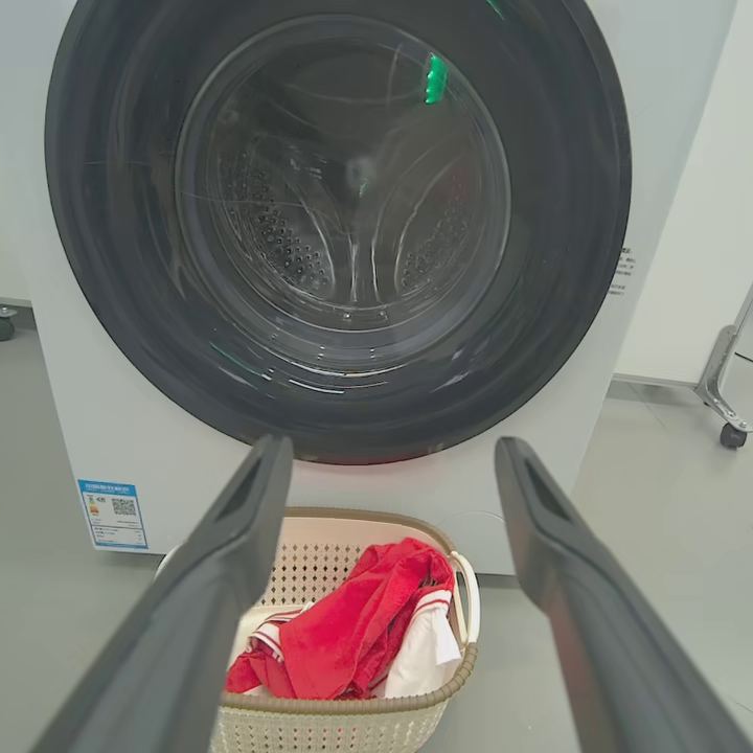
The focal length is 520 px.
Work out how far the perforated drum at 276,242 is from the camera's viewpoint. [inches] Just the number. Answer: 19.3
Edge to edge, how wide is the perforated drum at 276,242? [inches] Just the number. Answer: 11.2
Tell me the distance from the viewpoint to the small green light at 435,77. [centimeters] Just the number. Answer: 39.2
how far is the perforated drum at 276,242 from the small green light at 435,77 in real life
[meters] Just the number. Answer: 0.204
